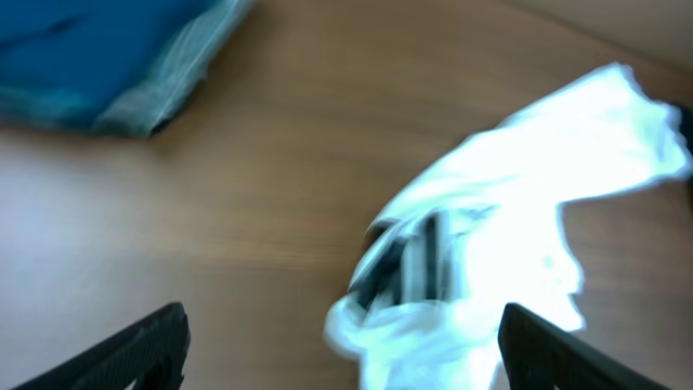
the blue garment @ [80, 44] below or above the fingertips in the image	Above
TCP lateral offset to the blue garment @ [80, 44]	Left by 0.148 metres
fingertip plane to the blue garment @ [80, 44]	0.140 metres
